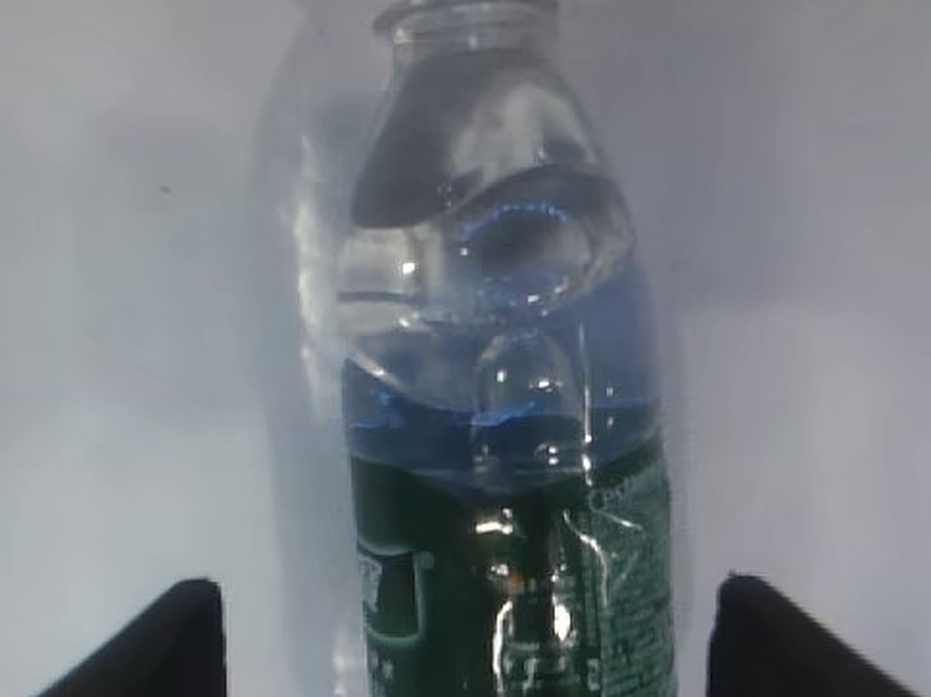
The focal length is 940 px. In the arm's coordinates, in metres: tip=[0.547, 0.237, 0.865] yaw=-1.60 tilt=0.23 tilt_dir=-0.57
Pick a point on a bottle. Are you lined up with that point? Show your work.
Bottle: at (500, 398)
Spot straight below the gripper: (436, 543)
Offset right in the picture ≈ 0.010 m
Offset up in the picture ≈ 0.025 m
Picture right, in the arm's axes = (cos(yaw), sin(yaw)) = (cos(-1.60), sin(-1.60)) = (-0.029, -1.000)
Picture up, in the arm's axes = (-sin(yaw), cos(yaw)) = (1.000, -0.029)
Move = offset right × picture right + offset up × picture up = 0.010 × (-0.029, -1.000) + 0.025 × (1.000, -0.029) = (0.025, -0.011) m
New position = tip + move = (0.547, 0.237) + (0.025, -0.011) = (0.572, 0.226) m
Length of the move = √(0.025² + (-0.011)²) = 0.027 m
Lined up (within 0.02 m)? 0.027 ≥ 0.02, so no
